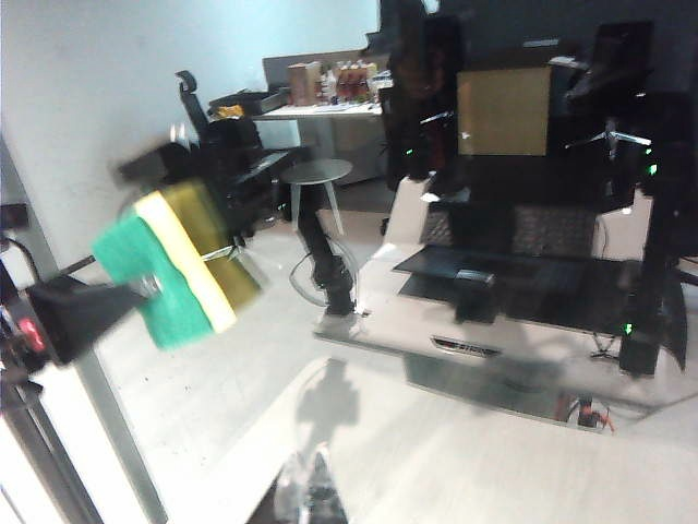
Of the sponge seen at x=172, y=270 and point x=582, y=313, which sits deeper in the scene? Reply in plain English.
The more distant is point x=582, y=313.
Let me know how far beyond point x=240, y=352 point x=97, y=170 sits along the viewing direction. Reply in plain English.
103.8 centimetres.
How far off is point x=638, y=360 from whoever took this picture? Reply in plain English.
Its depth is about 87.3 centimetres.
